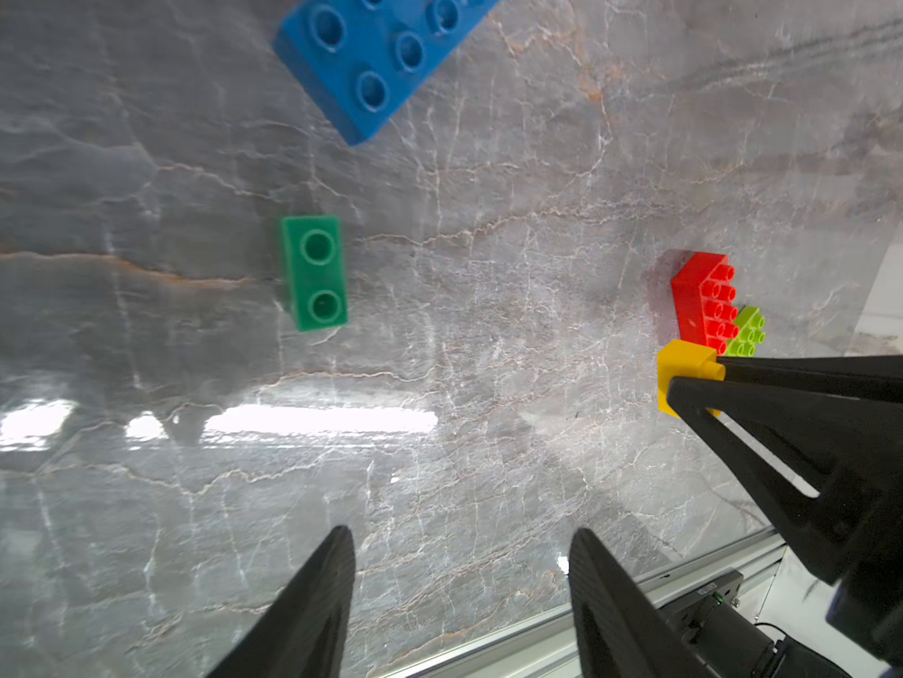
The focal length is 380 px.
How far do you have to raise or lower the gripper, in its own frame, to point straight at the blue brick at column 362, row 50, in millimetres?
I'd say 107 mm up.
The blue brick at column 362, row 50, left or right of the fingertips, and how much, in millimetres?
About 25 mm to the left.
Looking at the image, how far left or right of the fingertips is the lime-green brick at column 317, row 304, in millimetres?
Around 42 mm to the left.
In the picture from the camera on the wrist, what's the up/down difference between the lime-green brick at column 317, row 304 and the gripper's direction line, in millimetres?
Should be 44 mm up.
